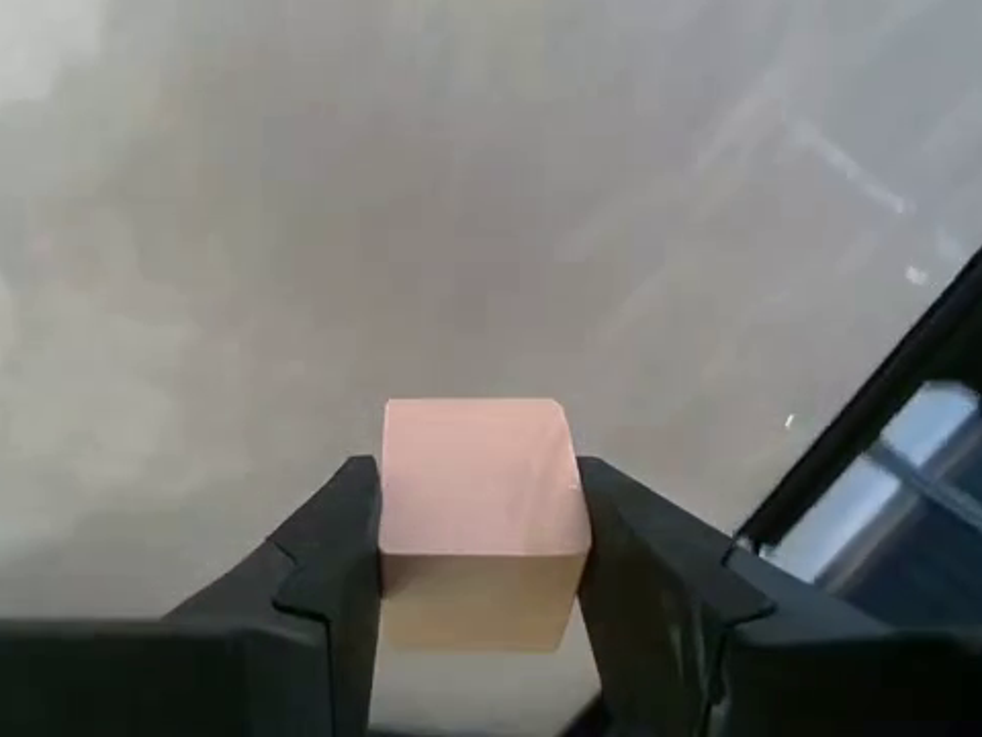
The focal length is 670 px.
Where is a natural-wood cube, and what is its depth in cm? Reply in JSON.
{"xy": [481, 518], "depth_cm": 9.2}
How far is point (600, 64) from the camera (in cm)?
13.6
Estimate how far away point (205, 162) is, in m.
0.125
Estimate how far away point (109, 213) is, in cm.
12.4
